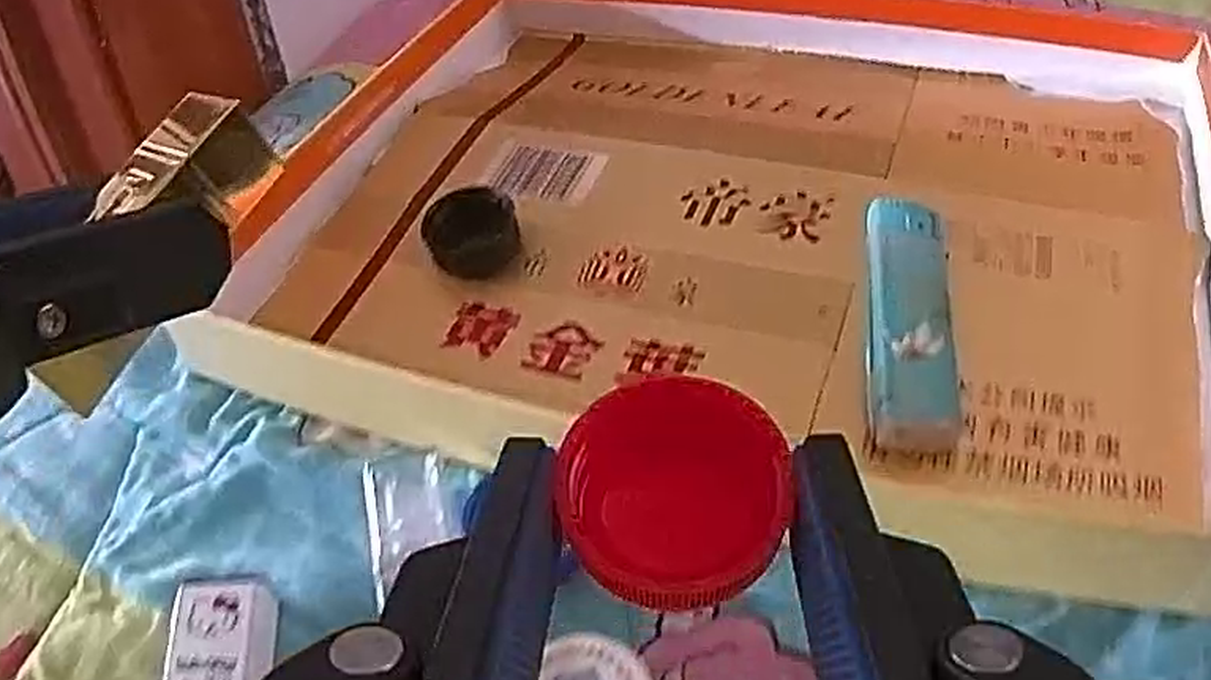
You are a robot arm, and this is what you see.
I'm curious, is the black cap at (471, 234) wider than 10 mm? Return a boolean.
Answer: True
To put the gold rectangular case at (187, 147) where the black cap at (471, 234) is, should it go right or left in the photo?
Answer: Right
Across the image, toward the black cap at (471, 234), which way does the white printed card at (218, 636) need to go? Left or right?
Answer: Right
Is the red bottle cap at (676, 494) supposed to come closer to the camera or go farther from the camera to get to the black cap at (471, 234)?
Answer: Farther
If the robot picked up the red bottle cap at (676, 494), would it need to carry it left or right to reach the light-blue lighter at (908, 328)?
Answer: Right
